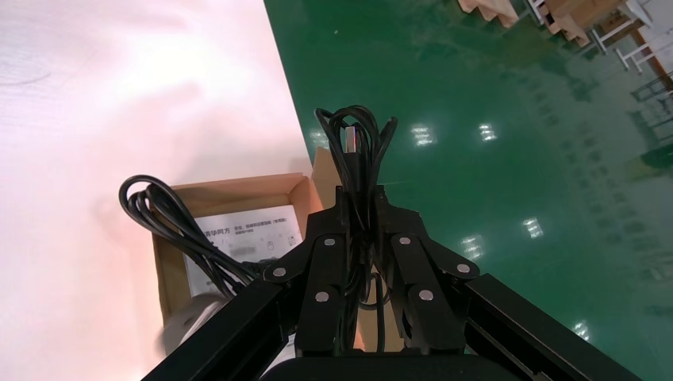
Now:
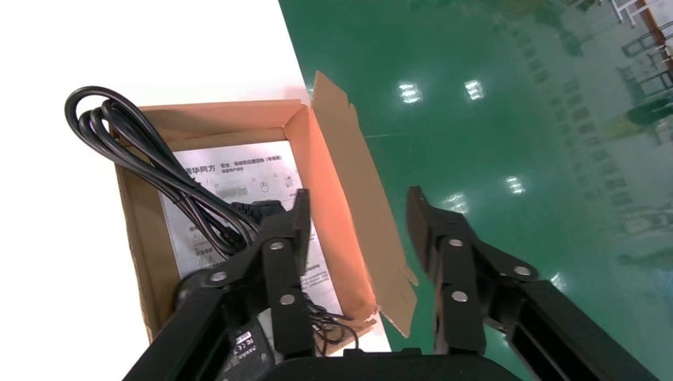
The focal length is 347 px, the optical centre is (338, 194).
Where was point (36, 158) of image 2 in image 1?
[91, 226]
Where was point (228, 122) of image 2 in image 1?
[242, 192]
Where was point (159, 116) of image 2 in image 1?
[187, 191]
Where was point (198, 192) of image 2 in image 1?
[216, 255]
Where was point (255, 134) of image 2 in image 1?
[264, 200]
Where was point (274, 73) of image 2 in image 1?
[283, 146]
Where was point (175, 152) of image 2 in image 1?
[198, 219]
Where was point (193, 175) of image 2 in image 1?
[211, 238]
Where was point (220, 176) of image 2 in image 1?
[233, 237]
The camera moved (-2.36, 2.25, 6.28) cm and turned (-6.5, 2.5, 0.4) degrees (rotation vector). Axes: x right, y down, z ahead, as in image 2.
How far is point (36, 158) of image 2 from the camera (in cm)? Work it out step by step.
Match in image 1: (91, 226)
Lens distortion: small
With the camera's turn undone = (91, 226) rotated by (6.5, -2.5, -0.4) degrees = (69, 189)
Shift in x = 69 - 36 = 33 px
Pixels from centre = 69 - 338 = -269 px
Depth = (focal length * move right - pixels from centre * move ahead) / shift = (347 * (-2.36) - (-269) * 6.28) / 33 = (-818.92 - (-1689.32)) / 33 = 870.4 / 33 = 26.4 cm
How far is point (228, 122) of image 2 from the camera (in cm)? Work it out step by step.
Match in image 1: (242, 192)
Lens distortion: small
With the camera's turn undone = (242, 192) rotated by (6.5, -2.5, -0.4) degrees = (225, 153)
Shift in y = 153 - 122 = 31 px
Pixels from centre = 153 - 194 = -41 px
Depth = (focal length * move down - pixels from centre * move ahead) / shift = (347 * 2.25 - (-41) * 6.28) / 31 = (780.75 - (-257.48)) / 31 = 1038.23 / 31 = 33.5 cm
